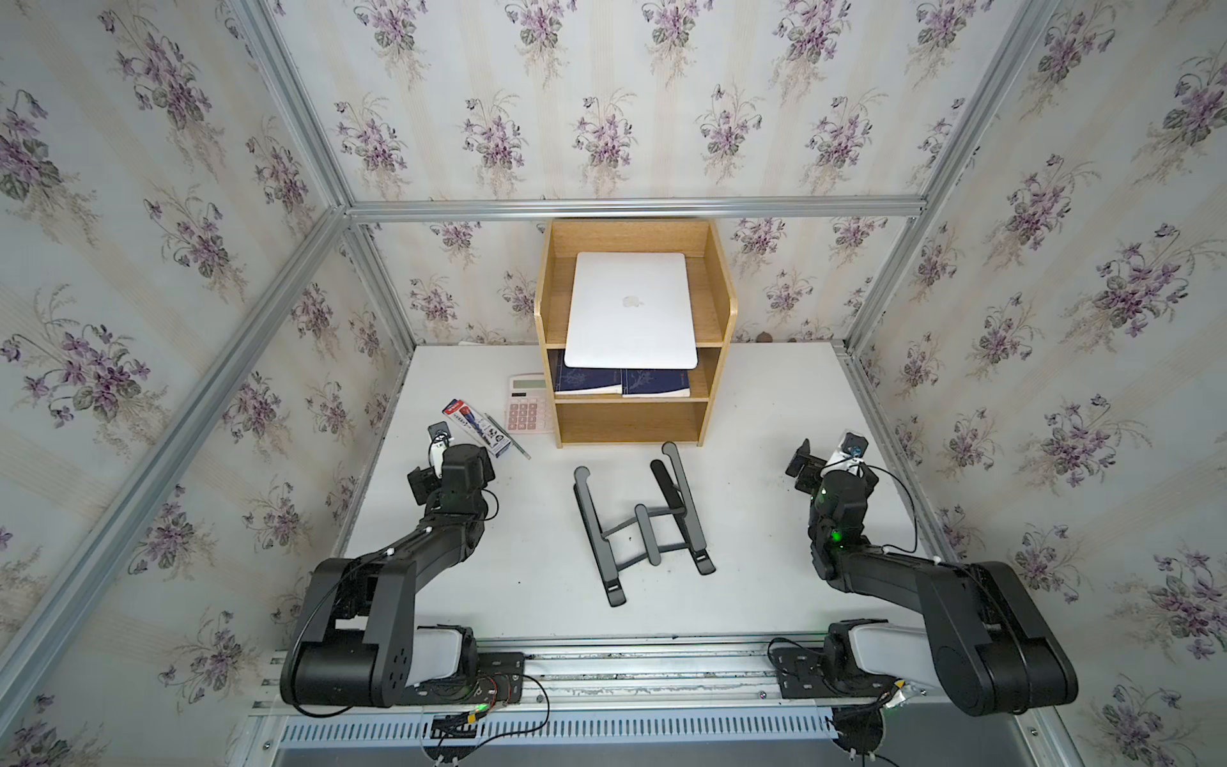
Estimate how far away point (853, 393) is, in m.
1.14
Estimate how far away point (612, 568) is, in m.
0.83
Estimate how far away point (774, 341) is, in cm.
126.9
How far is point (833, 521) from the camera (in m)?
0.70
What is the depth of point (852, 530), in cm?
69.3
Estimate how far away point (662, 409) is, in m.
1.07
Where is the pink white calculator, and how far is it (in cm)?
(528, 404), 108.1 cm
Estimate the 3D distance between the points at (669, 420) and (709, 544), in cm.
28.6
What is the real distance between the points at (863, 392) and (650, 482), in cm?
60.4
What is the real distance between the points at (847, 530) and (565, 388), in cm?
53.7
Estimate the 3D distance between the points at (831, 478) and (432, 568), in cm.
56.7
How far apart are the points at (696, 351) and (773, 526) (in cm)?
40.5
